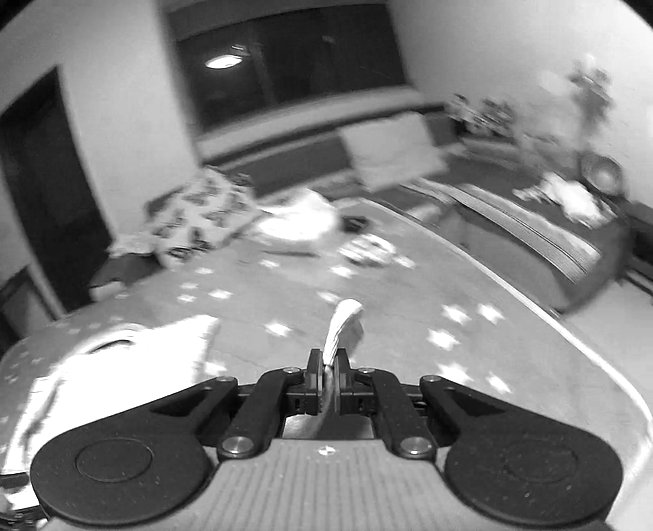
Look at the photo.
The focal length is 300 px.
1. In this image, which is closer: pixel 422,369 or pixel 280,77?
pixel 422,369
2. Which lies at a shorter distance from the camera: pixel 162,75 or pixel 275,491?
pixel 275,491
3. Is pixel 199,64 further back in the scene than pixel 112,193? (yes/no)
yes
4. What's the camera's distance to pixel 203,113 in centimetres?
216 centimetres
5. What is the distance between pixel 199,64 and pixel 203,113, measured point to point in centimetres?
48 centimetres
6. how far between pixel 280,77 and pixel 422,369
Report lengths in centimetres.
277 centimetres
